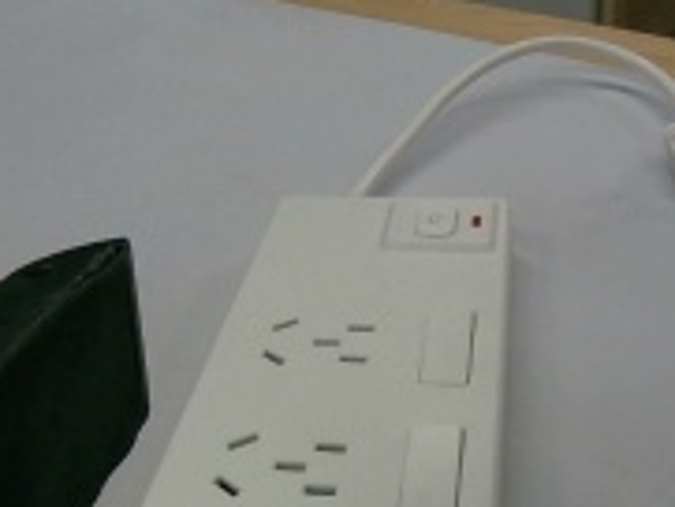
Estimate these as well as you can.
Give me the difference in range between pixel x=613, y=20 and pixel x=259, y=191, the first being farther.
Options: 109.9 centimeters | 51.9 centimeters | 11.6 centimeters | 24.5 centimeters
109.9 centimeters
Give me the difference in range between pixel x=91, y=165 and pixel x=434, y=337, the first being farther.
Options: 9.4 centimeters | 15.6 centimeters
15.6 centimeters
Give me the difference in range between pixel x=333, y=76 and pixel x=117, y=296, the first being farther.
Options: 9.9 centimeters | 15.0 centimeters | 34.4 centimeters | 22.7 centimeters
34.4 centimeters
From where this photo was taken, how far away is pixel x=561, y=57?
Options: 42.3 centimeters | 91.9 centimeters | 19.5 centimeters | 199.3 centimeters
42.3 centimeters
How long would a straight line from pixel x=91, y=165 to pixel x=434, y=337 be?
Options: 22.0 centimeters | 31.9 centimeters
22.0 centimeters
